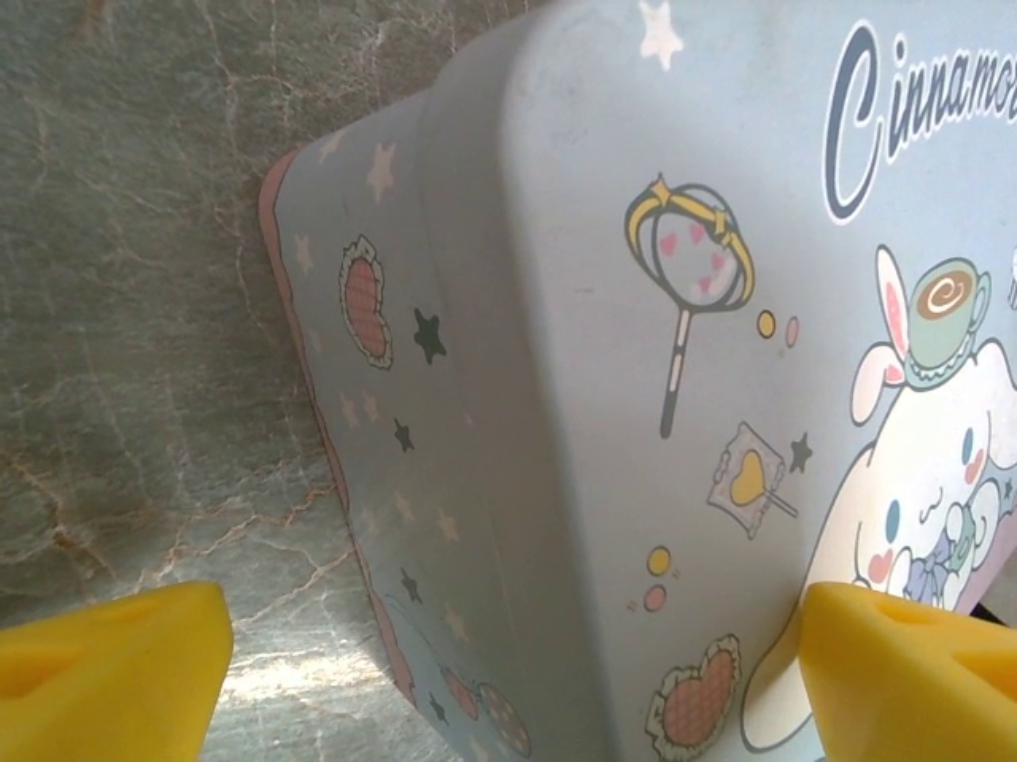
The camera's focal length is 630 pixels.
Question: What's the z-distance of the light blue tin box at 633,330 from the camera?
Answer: 2.3 inches

